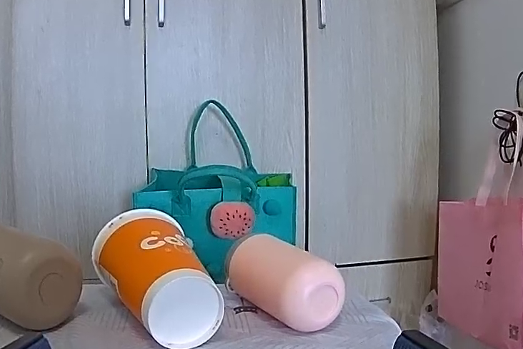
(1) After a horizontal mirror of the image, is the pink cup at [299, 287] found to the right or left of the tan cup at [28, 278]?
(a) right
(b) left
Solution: (b) left
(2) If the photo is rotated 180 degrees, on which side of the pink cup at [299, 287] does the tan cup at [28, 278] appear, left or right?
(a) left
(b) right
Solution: (b) right
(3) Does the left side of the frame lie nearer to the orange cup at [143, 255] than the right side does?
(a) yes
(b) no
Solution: (a) yes
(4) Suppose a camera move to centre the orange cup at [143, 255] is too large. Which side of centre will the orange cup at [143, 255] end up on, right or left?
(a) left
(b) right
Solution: (b) right
